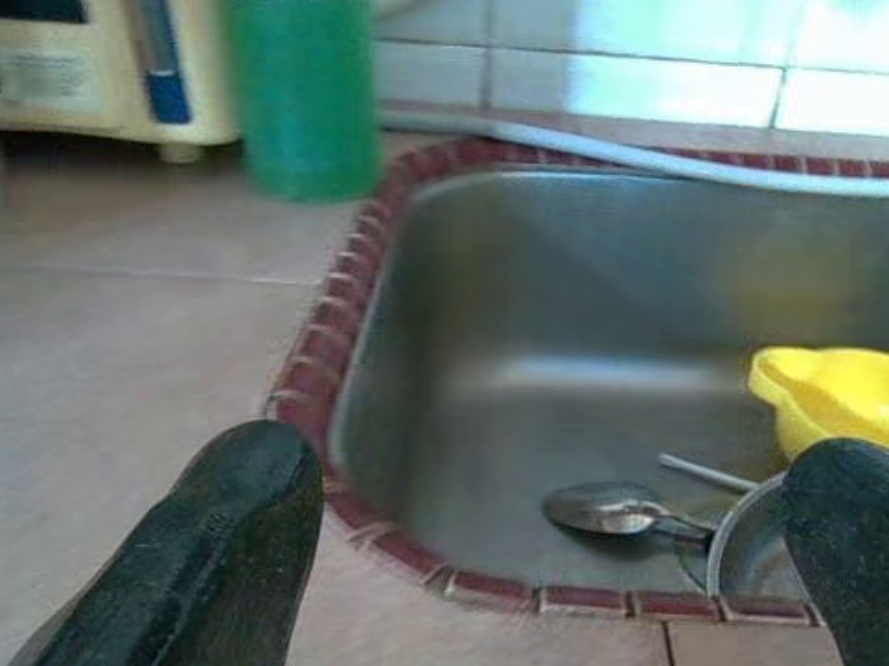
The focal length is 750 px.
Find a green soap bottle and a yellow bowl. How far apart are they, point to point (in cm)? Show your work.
Green soap bottle: at (300, 35), depth ~ 28.8 cm
Yellow bowl: at (877, 396), depth ~ 43.0 cm
Gap in the image plane ~ 32.4 cm
Depth gap = 43.0 - 28.8 = 14.2 cm
Distance = sqrt(gap in the image plane**2 + depth gap**2) = sqrt(32.4**2 + 14.2**2) = 35.4 cm
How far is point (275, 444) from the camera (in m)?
0.091
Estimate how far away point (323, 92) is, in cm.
30.3
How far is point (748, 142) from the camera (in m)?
0.451
